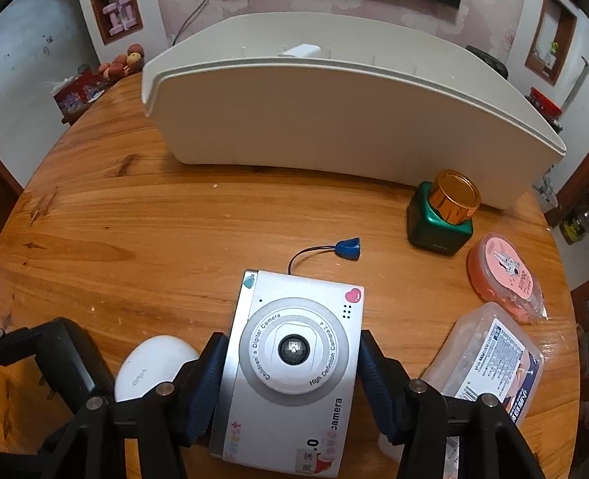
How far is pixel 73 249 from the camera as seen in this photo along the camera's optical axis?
0.146 m

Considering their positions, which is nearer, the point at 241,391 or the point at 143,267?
the point at 241,391

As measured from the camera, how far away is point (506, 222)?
0.157 meters

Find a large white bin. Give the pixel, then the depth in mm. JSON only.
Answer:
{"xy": [330, 132], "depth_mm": 139}

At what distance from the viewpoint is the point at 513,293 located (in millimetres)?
110

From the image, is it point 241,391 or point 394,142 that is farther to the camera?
point 394,142

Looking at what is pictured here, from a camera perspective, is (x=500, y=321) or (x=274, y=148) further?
(x=274, y=148)

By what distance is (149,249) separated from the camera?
0.145 metres

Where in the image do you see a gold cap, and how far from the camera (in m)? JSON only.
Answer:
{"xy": [444, 216], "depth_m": 0.123}

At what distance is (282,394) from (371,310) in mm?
62

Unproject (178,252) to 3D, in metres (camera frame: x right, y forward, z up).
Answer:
(-0.069, 0.143, -0.006)

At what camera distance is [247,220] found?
0.155 m

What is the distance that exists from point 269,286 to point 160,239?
0.086m

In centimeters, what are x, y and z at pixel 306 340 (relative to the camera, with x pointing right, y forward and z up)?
(0.5, 9.7, -4.0)

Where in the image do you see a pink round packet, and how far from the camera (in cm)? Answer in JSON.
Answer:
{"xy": [502, 271], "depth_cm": 11.7}

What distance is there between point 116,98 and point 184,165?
28.0cm

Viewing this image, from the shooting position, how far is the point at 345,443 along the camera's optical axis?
0.090 meters

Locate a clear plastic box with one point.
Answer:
(494, 363)

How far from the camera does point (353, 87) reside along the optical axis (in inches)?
4.33

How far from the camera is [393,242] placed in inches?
5.75

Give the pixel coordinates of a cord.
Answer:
[349, 248]

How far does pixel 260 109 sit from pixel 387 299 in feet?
0.404
